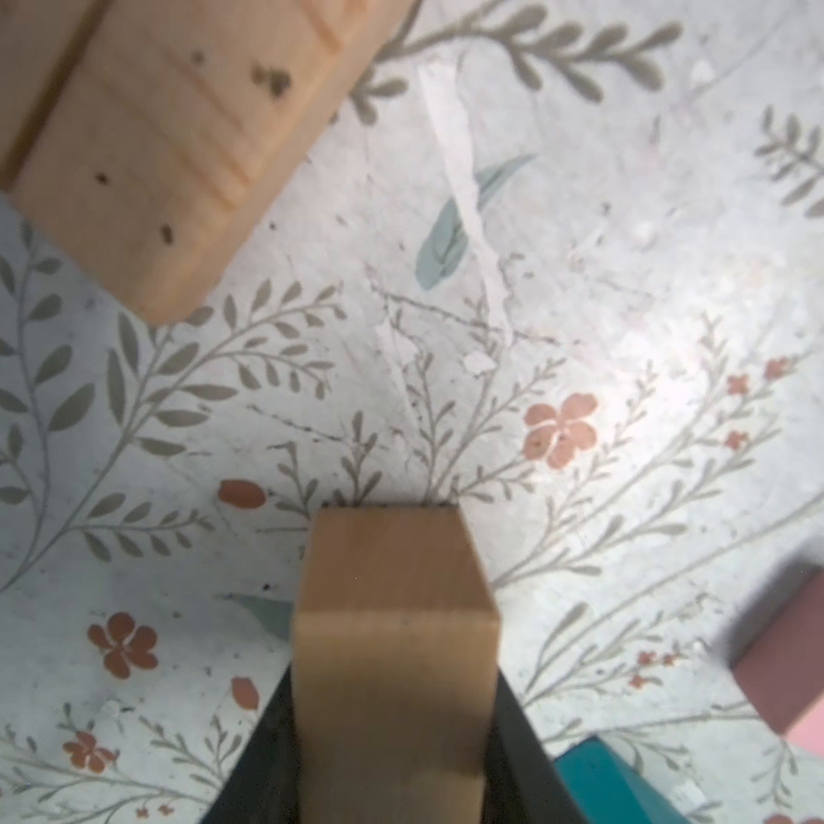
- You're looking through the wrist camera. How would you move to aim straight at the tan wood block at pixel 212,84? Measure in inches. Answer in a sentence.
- Before approaching the tan wood block at pixel 212,84, the arm must first move 0.8in left and 3.8in up.
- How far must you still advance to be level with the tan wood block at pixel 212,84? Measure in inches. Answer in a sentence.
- Only counting the approach direction, the tan wood block at pixel 212,84 is forward of the fingertip plane by 0.3in.
